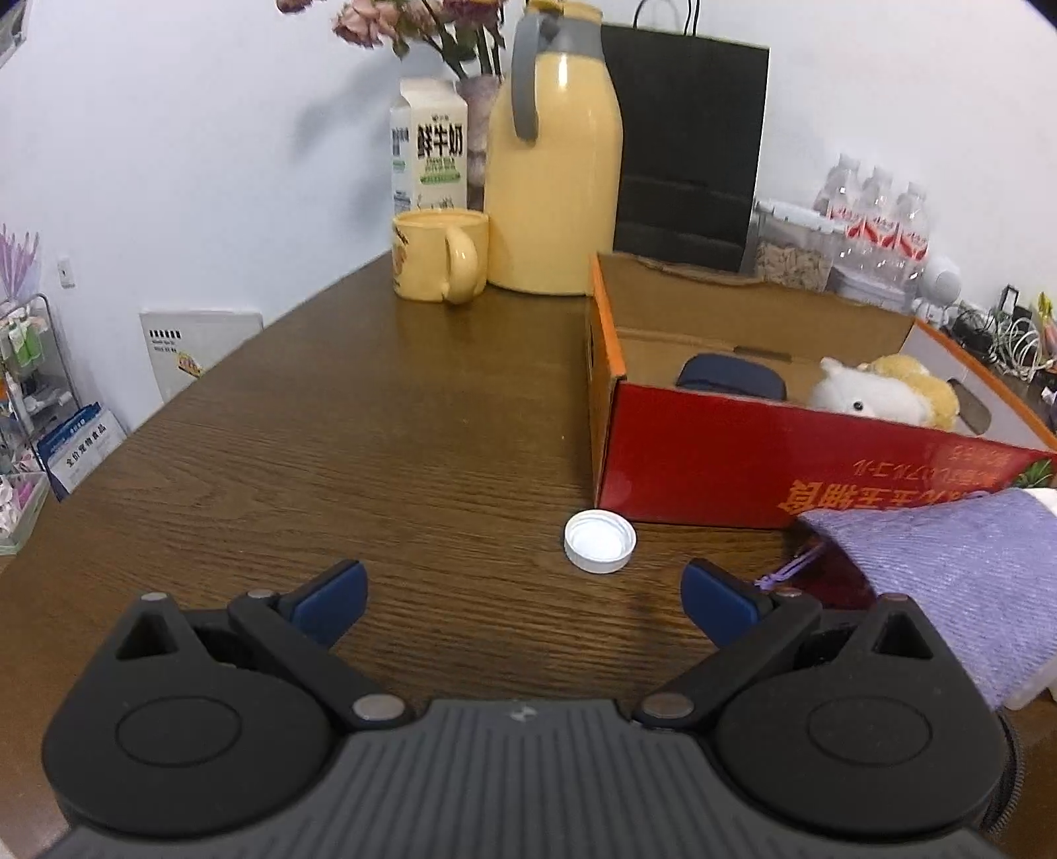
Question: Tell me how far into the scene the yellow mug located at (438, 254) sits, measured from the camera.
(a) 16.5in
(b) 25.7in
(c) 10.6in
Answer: a

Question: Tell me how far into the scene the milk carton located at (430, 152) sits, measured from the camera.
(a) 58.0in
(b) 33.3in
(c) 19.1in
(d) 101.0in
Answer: c

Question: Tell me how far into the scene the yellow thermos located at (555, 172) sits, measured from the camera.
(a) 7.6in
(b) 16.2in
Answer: b

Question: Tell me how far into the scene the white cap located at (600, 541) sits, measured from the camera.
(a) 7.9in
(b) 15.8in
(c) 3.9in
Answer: a

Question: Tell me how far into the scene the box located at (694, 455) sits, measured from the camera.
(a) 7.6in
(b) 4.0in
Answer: a

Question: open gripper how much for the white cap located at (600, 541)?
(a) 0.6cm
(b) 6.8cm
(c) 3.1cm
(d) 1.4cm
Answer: c

